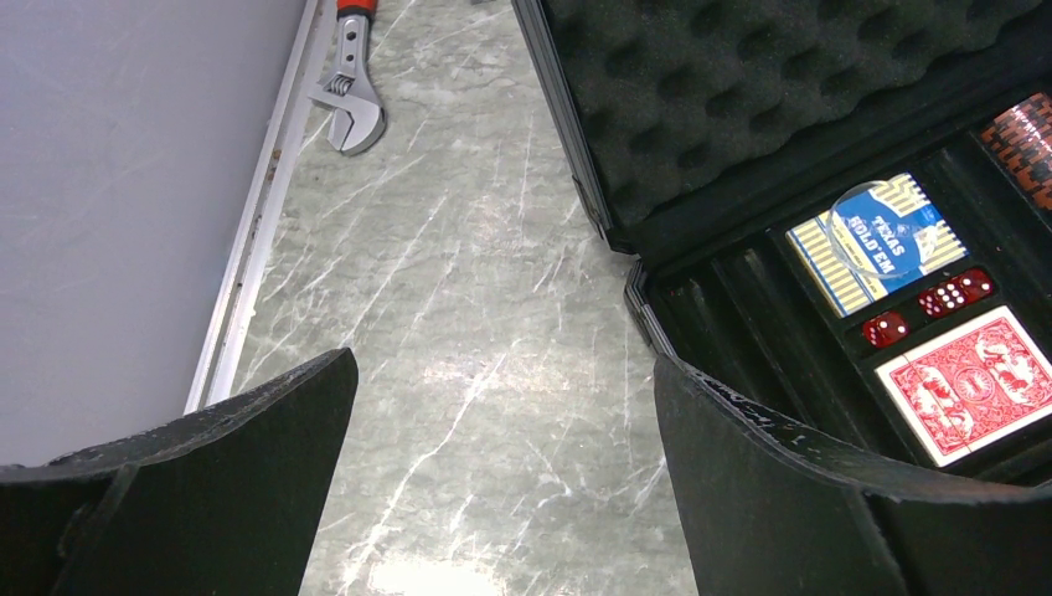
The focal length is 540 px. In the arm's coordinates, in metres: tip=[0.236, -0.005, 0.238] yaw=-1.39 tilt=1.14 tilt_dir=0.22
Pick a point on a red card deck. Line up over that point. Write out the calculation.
Red card deck: at (969, 384)
Where the gripper would land: (541, 407)
Offset right in the picture ≈ 0.261 m
Offset up in the picture ≈ 0.014 m
Picture right, in the arm's axes = (cos(yaw), sin(yaw)) = (cos(-1.39), sin(-1.39)) = (0.180, -0.984)
Picture up, in the arm's axes = (-sin(yaw), cos(yaw)) = (0.984, 0.180)
Move = offset right × picture right + offset up × picture up = 0.261 × (0.180, -0.984) + 0.014 × (0.984, 0.180) = (0.061, -0.254) m
Goal = tip + move = (0.236, -0.005) + (0.061, -0.254) = (0.297, -0.259) m
Length of the move = √(0.061² + (-0.254)²) = 0.261 m
Already lined up (within 0.02 m)? 0.261 ≥ 0.02, so no
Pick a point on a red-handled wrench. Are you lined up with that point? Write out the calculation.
Red-handled wrench: at (345, 92)
Where the gripper would land: (541, 407)
Offset right in the picture ≈ -0.161 m
Offset up in the picture ≈ 0.250 m
Picture right, in the arm's axes = (cos(yaw), sin(yaw)) = (cos(-1.39), sin(-1.39)) = (0.180, -0.984)
Picture up, in the arm's axes = (-sin(yaw), cos(yaw)) = (0.984, 0.180)
Move = offset right × picture right + offset up × picture up = -0.161 × (0.180, -0.984) + 0.250 × (0.984, 0.180) = (0.217, 0.203) m
Goal = tip + move = (0.236, -0.005) + (0.217, 0.203) = (0.453, 0.198) m
Length of the move = √(0.217² + 0.203²) = 0.297 m
Lined up (within 0.02 m)? 0.297 ≥ 0.02, so no
